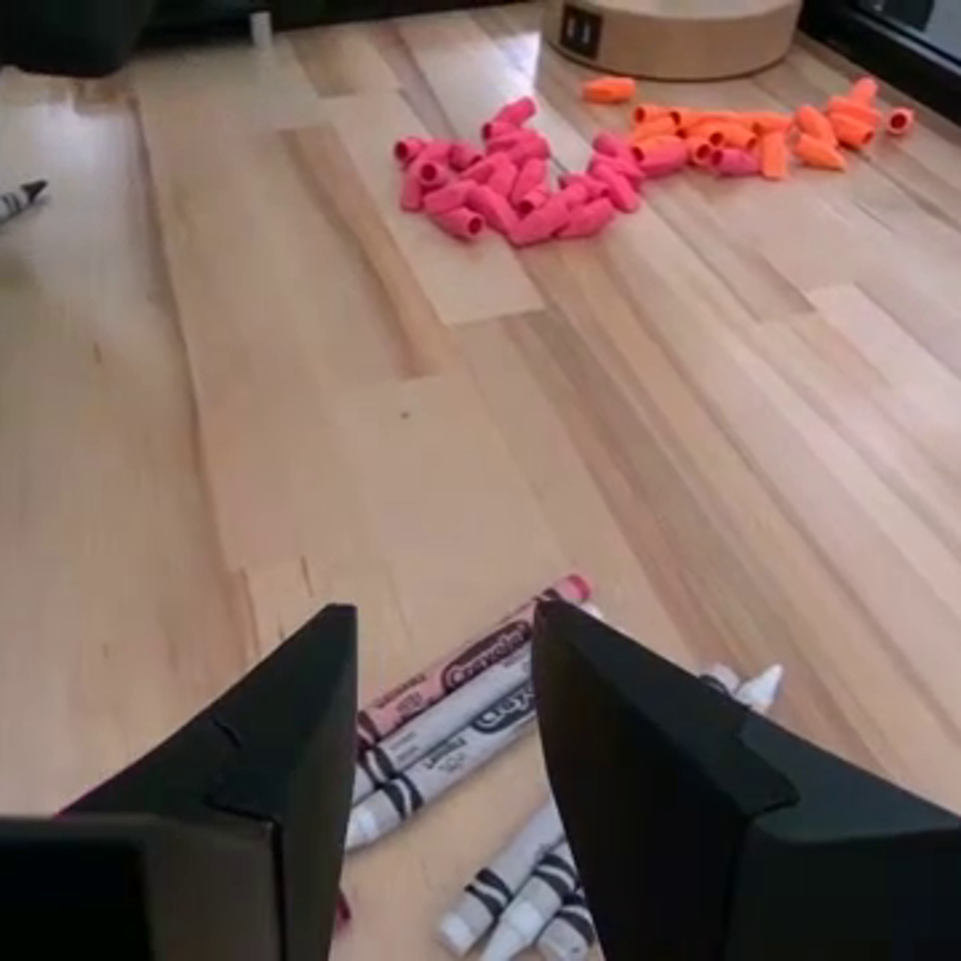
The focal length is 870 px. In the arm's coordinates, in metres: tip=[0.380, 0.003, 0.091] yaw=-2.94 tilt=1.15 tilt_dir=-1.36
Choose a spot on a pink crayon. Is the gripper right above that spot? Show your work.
Pink crayon: pixel (500, 642)
Where the gripper would land: (436, 917)
Gap right in the image ≈ 0.019 m
Gap up in the image ≈ 0.063 m
Image right, in the arm's axes = (cos(yaw), sin(yaw)) = (cos(-2.94), sin(-2.94)) = (-0.980, -0.200)
Image up, in the arm's axes = (-sin(yaw), cos(yaw)) = (0.200, -0.980)
Move = gap right · image right + gap up · image up = 0.019 · (-0.980, -0.200) + 0.063 · (0.200, -0.980) = (-0.006, -0.066) m
Target = tip + move = (0.380, 0.003) + (-0.006, -0.066) = (0.374, -0.063) m
Length of the move = √((-0.006)² + (-0.066)²) = 0.066 m
Lined up (within 0.02 m)? 0.066 ≥ 0.02, so no
